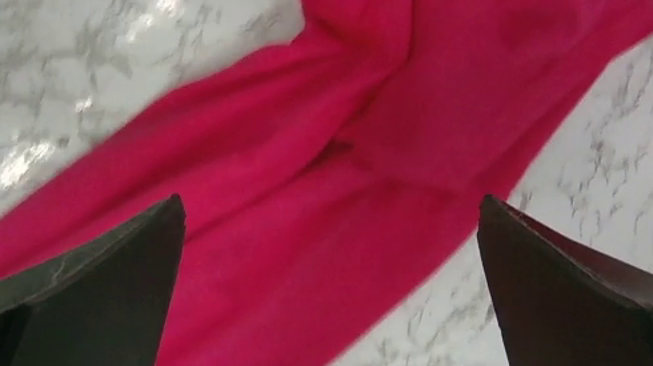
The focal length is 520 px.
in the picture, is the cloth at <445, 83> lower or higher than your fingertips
Higher.
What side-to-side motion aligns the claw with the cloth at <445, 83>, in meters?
0.055 m right.
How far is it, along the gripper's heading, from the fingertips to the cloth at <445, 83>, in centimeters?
Roughly 9.9 cm.
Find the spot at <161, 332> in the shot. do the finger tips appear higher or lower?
Higher.
